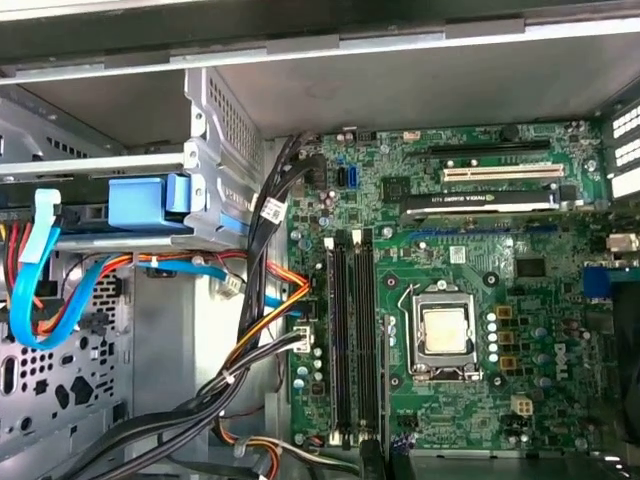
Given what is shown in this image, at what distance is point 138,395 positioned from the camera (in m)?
0.331

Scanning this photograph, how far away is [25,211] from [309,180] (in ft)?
0.603

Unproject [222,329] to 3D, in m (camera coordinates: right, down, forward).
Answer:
(-0.079, 0.069, 0.324)

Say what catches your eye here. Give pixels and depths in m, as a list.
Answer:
- processor socket (445, 333): 0.300 m

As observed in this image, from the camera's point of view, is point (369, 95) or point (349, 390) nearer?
point (369, 95)

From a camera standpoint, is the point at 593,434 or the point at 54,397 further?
the point at 593,434

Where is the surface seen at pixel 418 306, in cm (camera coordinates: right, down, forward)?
(7.6, 4.7, 30.3)

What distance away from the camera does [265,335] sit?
305 millimetres

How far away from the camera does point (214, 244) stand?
231 mm

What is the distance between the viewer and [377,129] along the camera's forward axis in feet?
1.032

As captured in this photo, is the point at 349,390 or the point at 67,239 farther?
the point at 349,390

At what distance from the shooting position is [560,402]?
0.299 metres

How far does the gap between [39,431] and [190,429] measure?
12.0 cm

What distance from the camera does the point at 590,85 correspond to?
0.254 m

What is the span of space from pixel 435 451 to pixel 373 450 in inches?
2.27

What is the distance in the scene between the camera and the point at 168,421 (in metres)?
0.222

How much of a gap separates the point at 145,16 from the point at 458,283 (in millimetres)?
261

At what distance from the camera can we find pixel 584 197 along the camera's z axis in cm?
30.4
